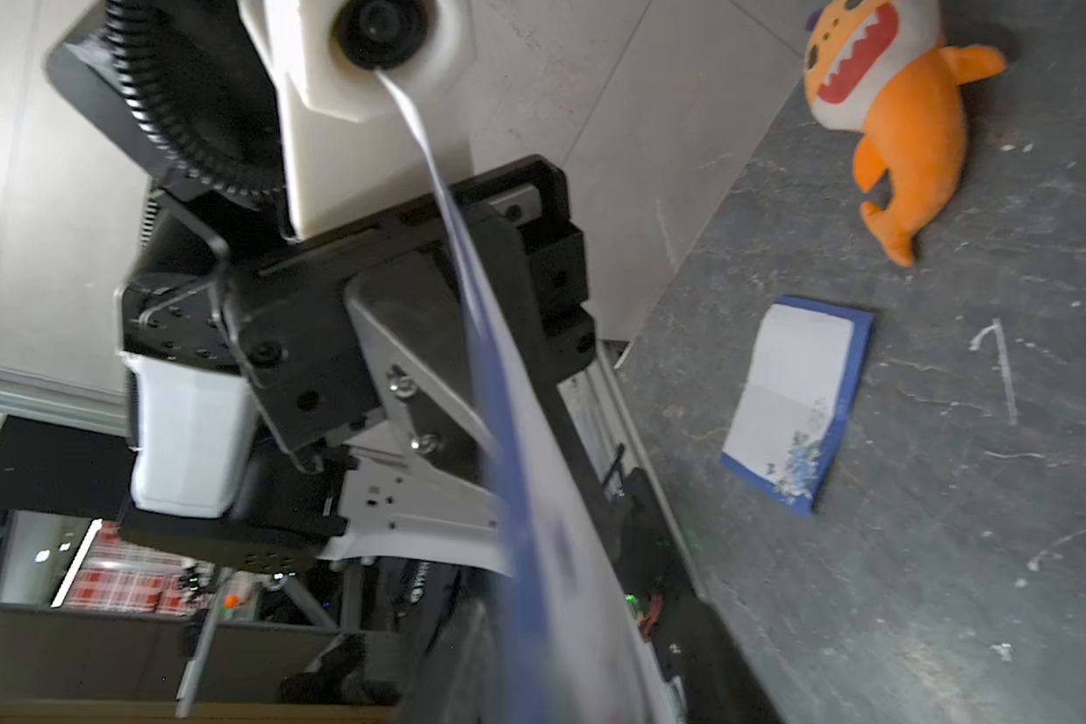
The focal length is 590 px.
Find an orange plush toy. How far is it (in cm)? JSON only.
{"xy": [883, 71], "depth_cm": 46.4}
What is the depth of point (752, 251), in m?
0.65
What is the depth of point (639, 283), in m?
0.82
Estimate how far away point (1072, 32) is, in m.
0.42
